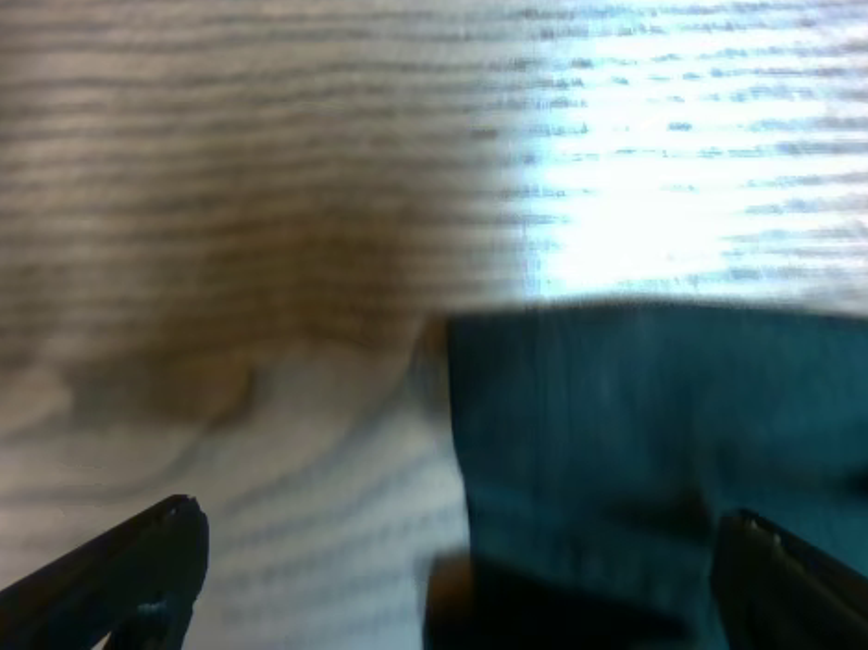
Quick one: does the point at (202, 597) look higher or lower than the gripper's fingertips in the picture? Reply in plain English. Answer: The point at (202, 597) is lower in the picture.
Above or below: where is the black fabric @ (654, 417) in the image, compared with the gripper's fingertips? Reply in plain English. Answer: In the image, the black fabric @ (654, 417) is above the gripper's fingertips.
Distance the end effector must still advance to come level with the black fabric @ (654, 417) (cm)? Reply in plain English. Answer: Along the gripper's pointing direction, the black fabric @ (654, 417) lies ahead of the fingertips by 2.4cm.
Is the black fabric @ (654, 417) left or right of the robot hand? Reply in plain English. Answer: Relative to the end effector, the black fabric @ (654, 417) falls on the right.
